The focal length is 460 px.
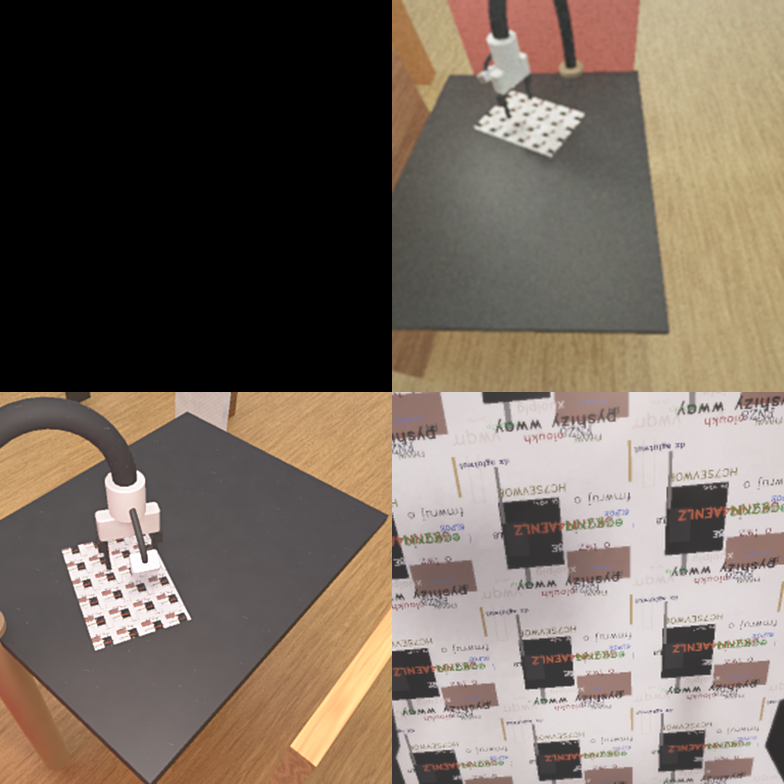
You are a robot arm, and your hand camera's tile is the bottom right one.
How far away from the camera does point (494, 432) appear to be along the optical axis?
138 mm

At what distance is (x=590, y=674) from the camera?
18.6 cm

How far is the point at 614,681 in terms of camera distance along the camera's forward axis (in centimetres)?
18.9

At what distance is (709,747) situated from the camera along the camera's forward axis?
212 millimetres

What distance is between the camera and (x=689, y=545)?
0.534 ft

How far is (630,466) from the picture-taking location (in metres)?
0.147

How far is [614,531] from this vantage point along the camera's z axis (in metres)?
0.157

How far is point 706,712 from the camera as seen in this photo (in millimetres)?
202
